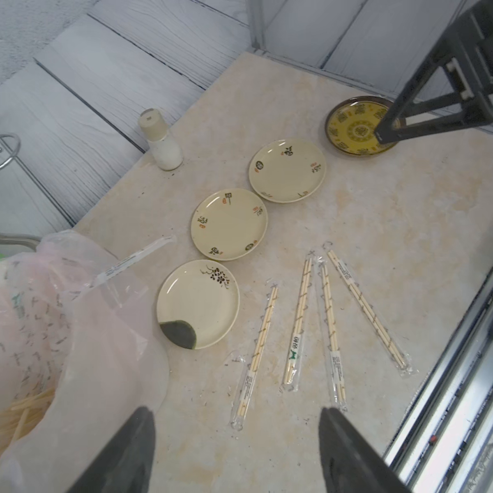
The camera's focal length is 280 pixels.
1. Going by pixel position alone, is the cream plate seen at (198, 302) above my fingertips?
Yes.
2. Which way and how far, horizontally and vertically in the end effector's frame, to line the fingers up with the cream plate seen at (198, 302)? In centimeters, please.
5.2 centimeters left, 18.9 centimeters down.
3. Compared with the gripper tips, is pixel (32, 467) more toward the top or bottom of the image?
Bottom.
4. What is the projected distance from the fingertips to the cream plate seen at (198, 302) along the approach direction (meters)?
0.338 meters.
